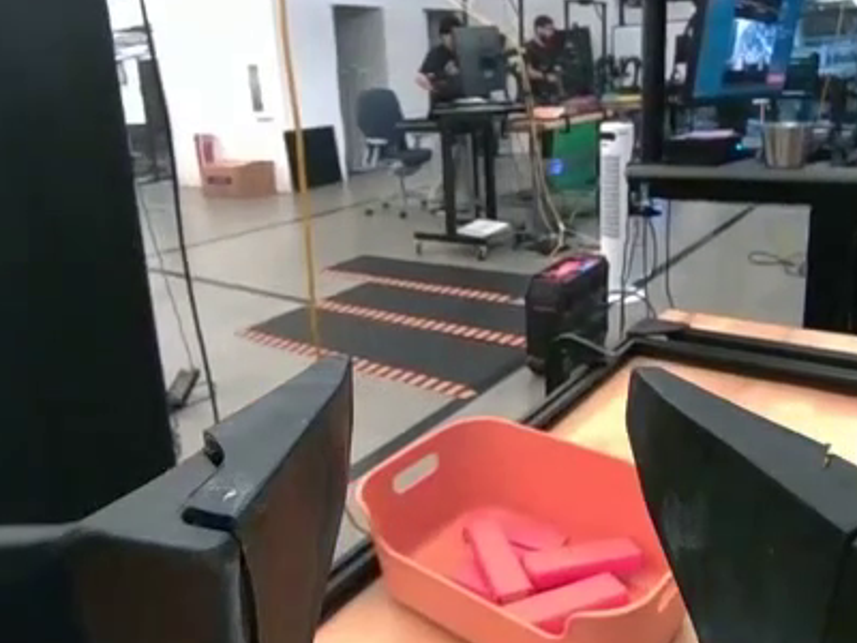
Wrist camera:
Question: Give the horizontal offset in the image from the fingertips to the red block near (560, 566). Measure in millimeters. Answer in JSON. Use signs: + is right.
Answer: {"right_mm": 63}

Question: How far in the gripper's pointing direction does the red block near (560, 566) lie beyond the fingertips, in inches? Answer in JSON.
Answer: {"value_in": 10.3}

